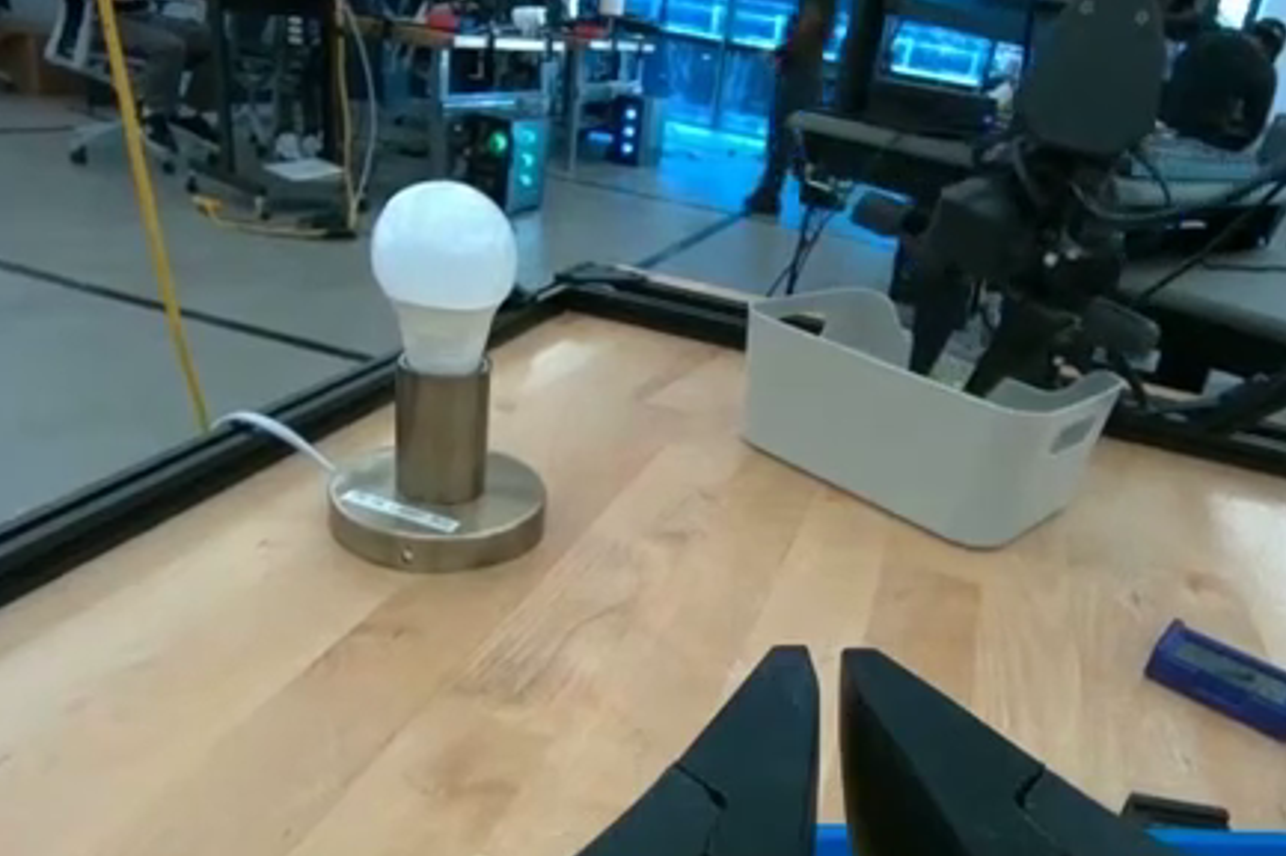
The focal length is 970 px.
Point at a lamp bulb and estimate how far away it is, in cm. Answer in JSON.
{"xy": [441, 233], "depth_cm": 38.2}
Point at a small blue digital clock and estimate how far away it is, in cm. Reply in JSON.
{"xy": [1225, 679], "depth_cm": 41.0}
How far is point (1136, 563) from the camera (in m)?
0.54
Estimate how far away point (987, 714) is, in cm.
38.6
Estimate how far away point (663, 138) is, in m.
4.20
